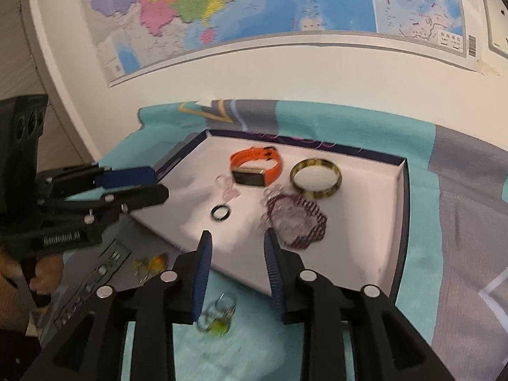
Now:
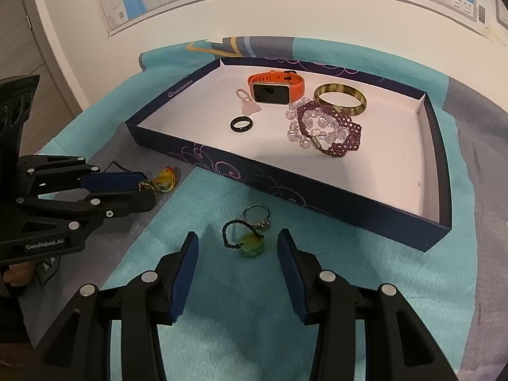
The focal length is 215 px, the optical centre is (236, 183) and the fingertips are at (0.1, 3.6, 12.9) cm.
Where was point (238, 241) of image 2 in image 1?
[209, 325]
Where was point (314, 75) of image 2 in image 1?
[293, 149]
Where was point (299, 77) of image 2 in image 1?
[277, 155]
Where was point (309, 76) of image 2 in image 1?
[288, 150]
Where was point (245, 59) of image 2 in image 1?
[229, 131]
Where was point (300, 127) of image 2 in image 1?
[270, 219]
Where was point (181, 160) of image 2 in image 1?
[170, 245]
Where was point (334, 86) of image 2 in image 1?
[312, 161]
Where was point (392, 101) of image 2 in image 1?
[371, 169]
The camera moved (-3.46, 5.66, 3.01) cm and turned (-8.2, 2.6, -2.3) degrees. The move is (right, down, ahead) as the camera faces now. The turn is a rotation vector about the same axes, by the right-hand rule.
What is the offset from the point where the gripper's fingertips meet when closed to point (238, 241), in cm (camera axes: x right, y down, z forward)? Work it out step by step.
In image 1: (209, 325)
Lens distortion: too large to triangulate
Estimated depth ≈ 13.4 cm
Right of the camera = (x - centre x) * depth / focal length = (238 - 236) * 13.4 / 215 = 0.1 cm
Down from the camera = (y - centre y) * depth / focal length = (241 - 183) * 13.4 / 215 = 3.6 cm
From the fingertips = (right, down, depth) - fingertips = (0.1, 3.6, 13.4) - (0.1, 3.6, 12.9) = (0.0, 0.0, 0.5) cm
Between the fingers? yes
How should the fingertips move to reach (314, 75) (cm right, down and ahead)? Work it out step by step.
In image 1: (293, 149)
Lens distortion: too large to triangulate
Estimated depth ≈ 23.5 cm
Right of the camera ≈ 9.9 cm
Down from the camera ≈ -13.6 cm
From the fingertips = (right, down, depth) - fingertips = (9.9, -13.6, 23.5) - (0.1, 3.6, 12.9) = (9.8, -17.2, 10.6) cm
Between the fingers? no
